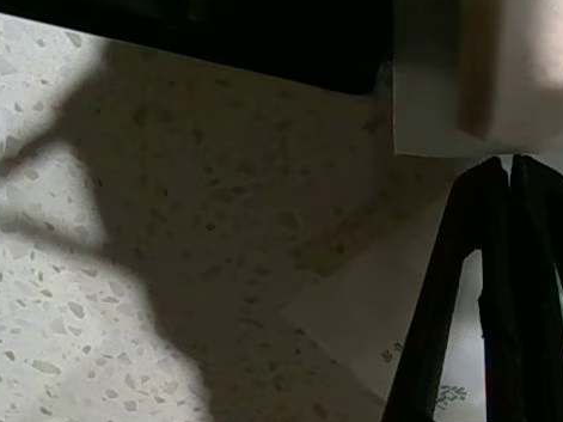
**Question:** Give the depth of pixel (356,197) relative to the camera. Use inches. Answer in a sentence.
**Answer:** Pixel (356,197) sits 7.0 inches from the camera.

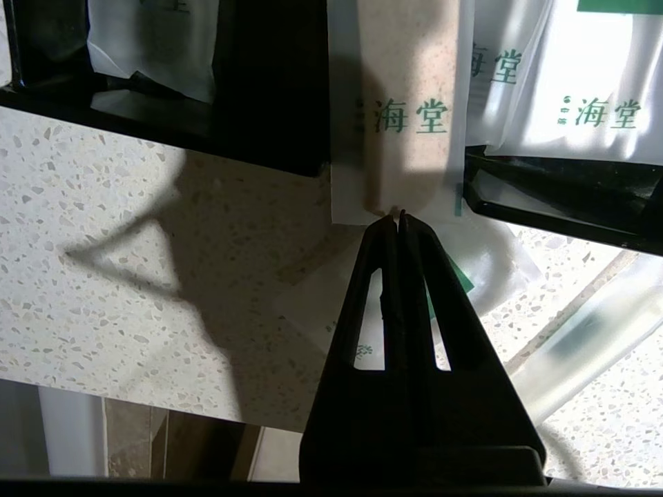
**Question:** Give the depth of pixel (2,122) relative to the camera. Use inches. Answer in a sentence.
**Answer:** Pixel (2,122) sits 7.0 inches from the camera.

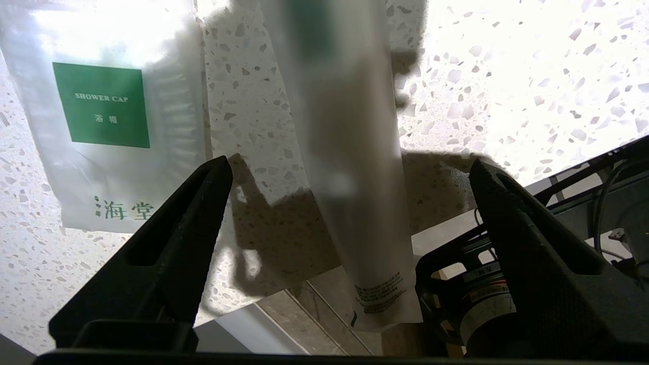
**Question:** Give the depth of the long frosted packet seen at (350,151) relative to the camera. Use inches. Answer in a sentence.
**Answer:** The long frosted packet seen at (350,151) sits 4.8 inches from the camera.

